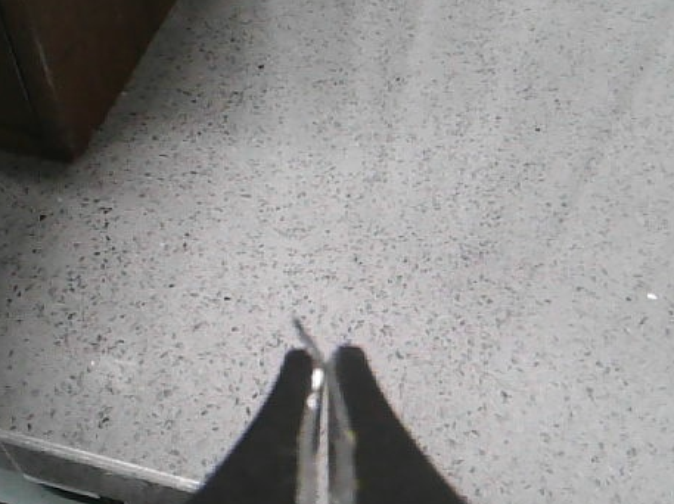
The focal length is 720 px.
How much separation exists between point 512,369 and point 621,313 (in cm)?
5.7

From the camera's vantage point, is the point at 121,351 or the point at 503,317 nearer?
the point at 121,351

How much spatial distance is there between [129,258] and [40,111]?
0.242ft

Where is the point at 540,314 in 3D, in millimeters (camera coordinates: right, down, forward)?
(84, 26, 303)

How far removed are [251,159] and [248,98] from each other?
0.043 meters

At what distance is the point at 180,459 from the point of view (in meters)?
0.259

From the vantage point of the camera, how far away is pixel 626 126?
0.373 m

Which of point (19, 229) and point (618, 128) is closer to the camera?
point (19, 229)

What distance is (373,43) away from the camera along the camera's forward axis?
1.311ft

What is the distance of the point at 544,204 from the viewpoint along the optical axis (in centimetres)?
33.9

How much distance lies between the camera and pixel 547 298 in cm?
30.8

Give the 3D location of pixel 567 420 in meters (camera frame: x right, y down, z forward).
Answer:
(0.086, 0.063, 0.278)

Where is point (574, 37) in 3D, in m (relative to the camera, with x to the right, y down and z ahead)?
(0.138, -0.125, 0.415)

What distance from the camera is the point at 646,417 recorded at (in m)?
0.281

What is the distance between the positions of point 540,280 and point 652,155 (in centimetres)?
10.4

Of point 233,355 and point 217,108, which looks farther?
point 217,108

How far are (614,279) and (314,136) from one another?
0.152m

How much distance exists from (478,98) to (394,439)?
1.036 ft

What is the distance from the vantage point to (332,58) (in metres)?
0.389

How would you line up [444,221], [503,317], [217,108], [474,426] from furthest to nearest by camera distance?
[217,108]
[444,221]
[503,317]
[474,426]

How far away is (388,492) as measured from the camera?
0.253ft

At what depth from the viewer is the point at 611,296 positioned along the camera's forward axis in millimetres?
311

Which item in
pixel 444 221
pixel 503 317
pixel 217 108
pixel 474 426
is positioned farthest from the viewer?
pixel 217 108
